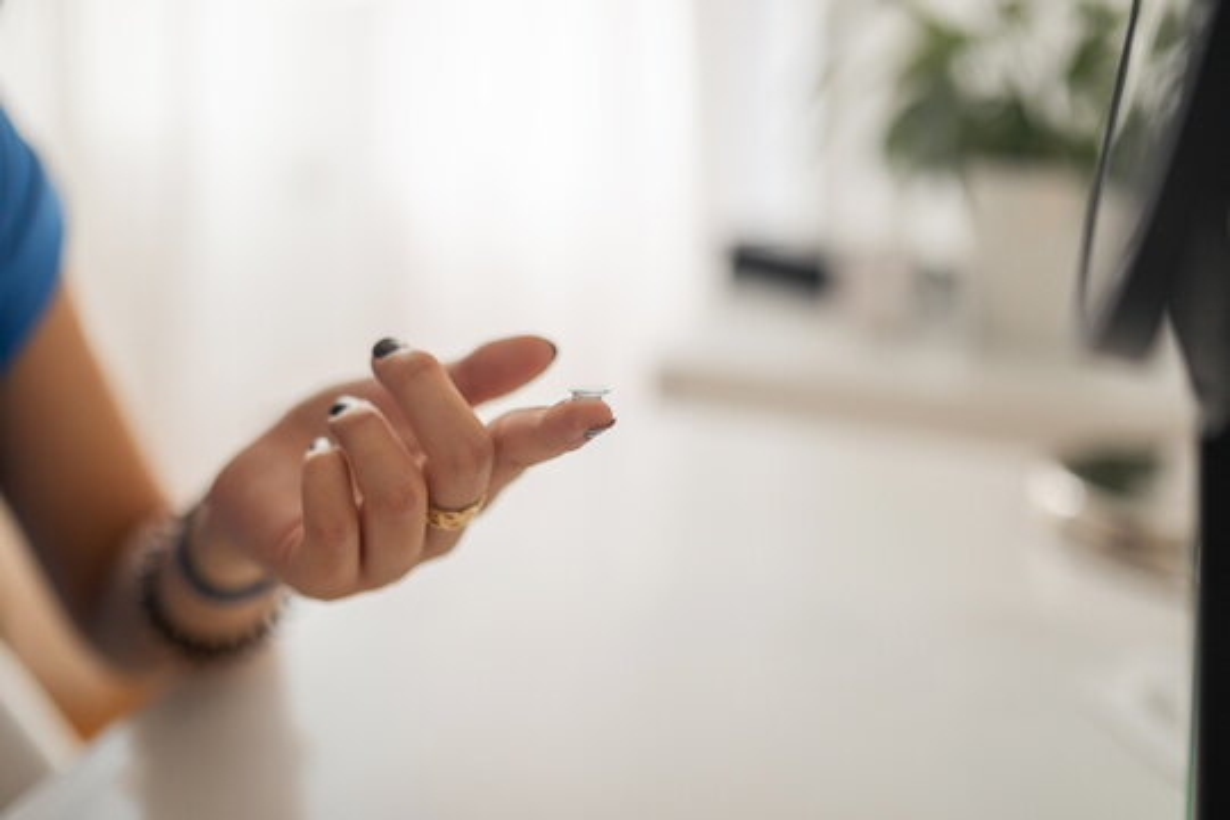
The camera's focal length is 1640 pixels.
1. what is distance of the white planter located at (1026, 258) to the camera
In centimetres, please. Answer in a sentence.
Measured from the camera, the white planter located at (1026, 258) is 131.2 cm away.
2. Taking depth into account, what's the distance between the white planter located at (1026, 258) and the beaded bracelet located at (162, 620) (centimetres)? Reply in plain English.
Straight-line distance, the white planter located at (1026, 258) to the beaded bracelet located at (162, 620): 86.1 cm.
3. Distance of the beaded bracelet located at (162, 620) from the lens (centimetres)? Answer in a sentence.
From the lens, the beaded bracelet located at (162, 620) is about 64.7 cm away.
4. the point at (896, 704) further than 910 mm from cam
no
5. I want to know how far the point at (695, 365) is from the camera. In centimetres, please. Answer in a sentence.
In this image, the depth of the point at (695, 365) is roughly 118.8 cm.
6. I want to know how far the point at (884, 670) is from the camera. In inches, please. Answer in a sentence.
From the viewpoint of this photo, the point at (884, 670) is 26.3 in away.
